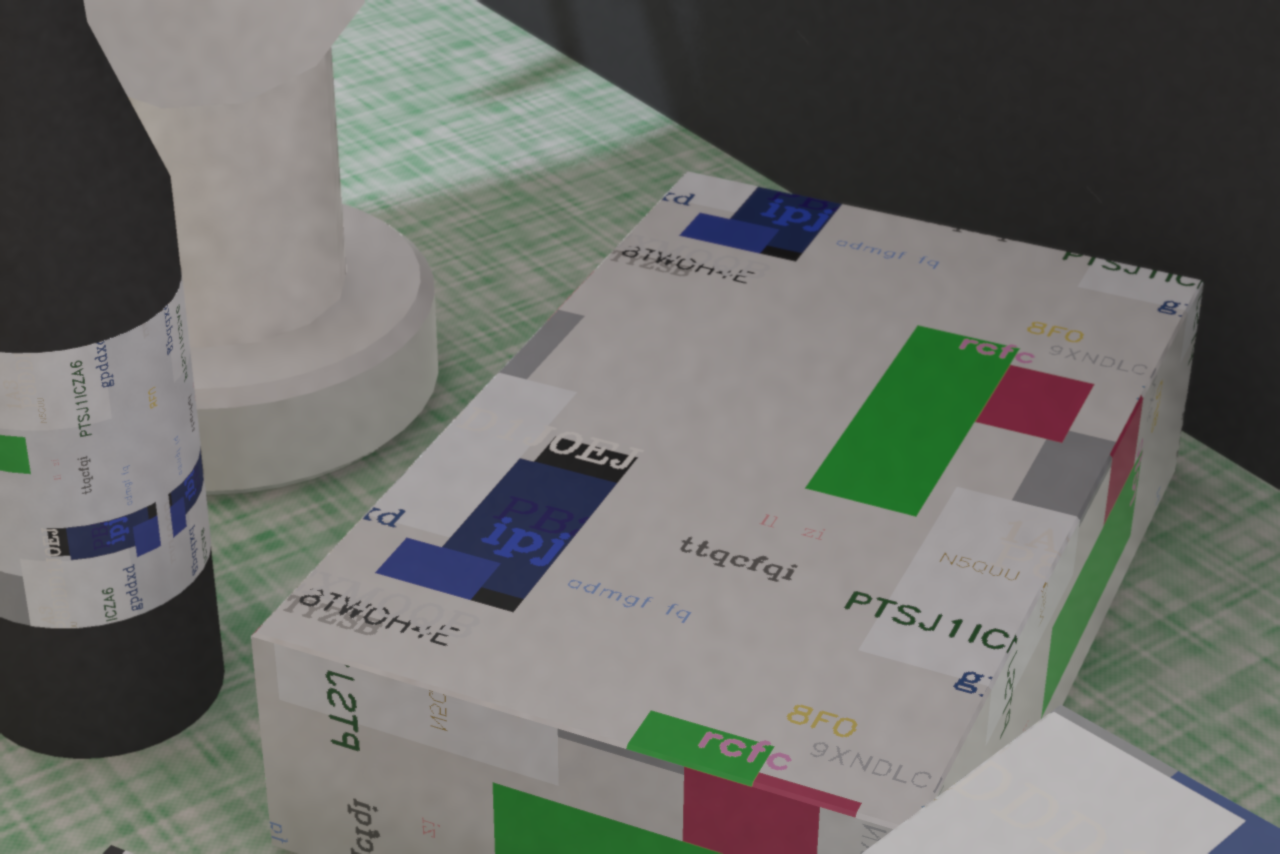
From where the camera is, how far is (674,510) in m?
0.583

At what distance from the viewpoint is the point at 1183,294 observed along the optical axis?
0.668m

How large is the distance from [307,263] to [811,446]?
0.557ft

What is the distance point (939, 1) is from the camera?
0.753m

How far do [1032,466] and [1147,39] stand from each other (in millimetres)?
152

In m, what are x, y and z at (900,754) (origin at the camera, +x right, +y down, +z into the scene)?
(0.053, 0.067, 0.511)

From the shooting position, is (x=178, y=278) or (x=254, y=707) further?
(x=254, y=707)

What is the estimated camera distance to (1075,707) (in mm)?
621

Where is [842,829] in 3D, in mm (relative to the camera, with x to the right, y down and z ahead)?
(40, 80, 499)

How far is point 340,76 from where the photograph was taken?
922 millimetres

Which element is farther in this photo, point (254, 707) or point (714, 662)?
point (254, 707)

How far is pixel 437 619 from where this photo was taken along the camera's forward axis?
0.547 m

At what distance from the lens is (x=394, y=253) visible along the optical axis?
0.740m

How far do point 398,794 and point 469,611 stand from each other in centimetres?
4.3

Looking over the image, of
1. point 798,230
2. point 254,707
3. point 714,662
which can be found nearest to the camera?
point 714,662

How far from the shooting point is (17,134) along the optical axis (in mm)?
521

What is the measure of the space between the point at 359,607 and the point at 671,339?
0.440ft

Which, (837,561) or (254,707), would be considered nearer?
(837,561)

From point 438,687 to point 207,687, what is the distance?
0.357 feet

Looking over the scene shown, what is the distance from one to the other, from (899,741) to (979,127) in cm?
29.2

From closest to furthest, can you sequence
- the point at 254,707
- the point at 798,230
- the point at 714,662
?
the point at 714,662
the point at 254,707
the point at 798,230

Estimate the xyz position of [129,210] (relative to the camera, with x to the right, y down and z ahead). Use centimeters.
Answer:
(-11.0, -4.7, 53.7)

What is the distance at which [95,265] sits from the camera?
0.534m
